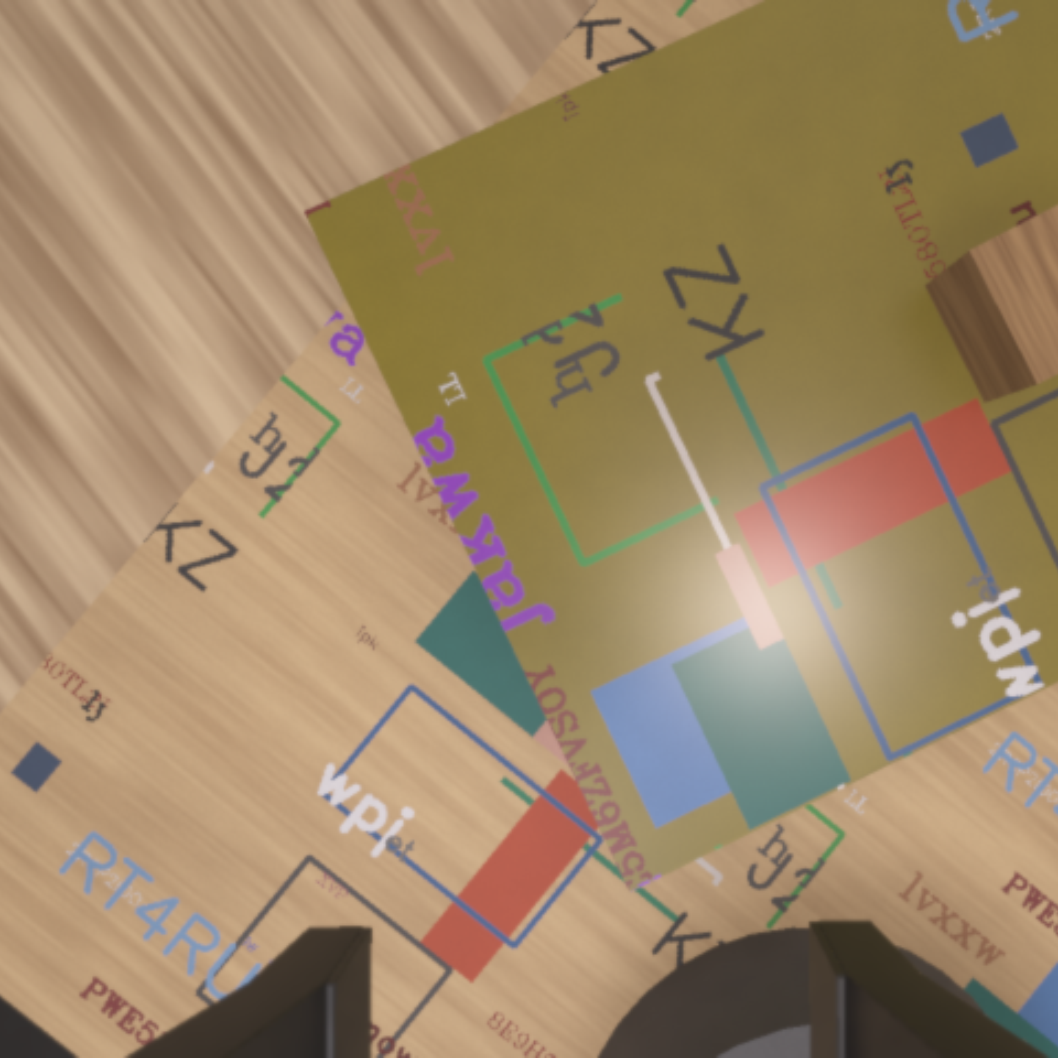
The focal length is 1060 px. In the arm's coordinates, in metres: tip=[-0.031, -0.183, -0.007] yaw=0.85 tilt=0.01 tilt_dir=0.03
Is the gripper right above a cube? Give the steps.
Cube: at (1045, 296)
Going straight down, the gripper lands at: (599, 824)
Error right in the picture ≈ 0.088 m
Error up in the picture ≈ 0.112 m
Picture right, in the arm's axes = (cos(yaw), sin(yaw)) = (cos(0.85), sin(0.85)) = (0.660, 0.751)
Picture up, in the arm's axes = (-sin(yaw), cos(yaw)) = (-0.751, 0.660)
Move = error right × picture right + error up × picture up = 0.088 × (0.660, 0.751) + 0.112 × (-0.751, 0.660) = (-0.026, 0.140) m
New position = tip + move = (-0.031, -0.183) + (-0.026, 0.140) = (-0.057, -0.043) m
Length of the move = √((-0.026)² + 0.140²) = 0.142 m
Lined up (within 0.02 m)? 0.142 ≥ 0.02, so no
